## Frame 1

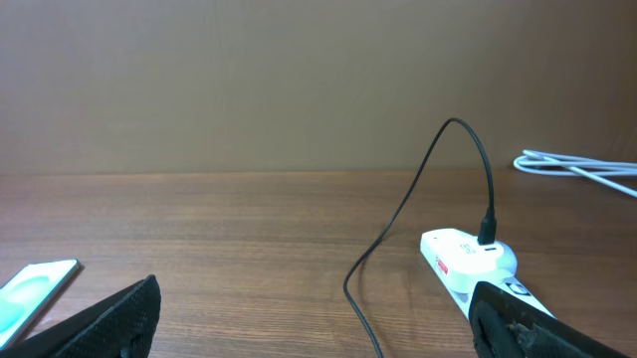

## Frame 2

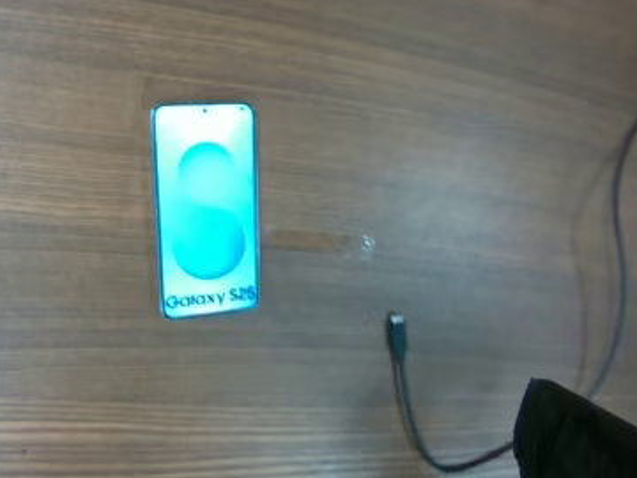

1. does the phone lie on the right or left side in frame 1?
left
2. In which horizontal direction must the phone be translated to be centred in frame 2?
right
